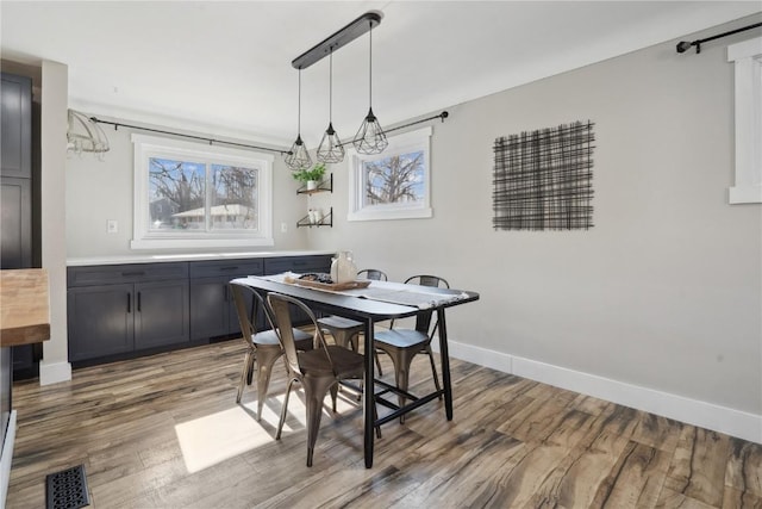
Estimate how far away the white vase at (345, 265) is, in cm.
258.0
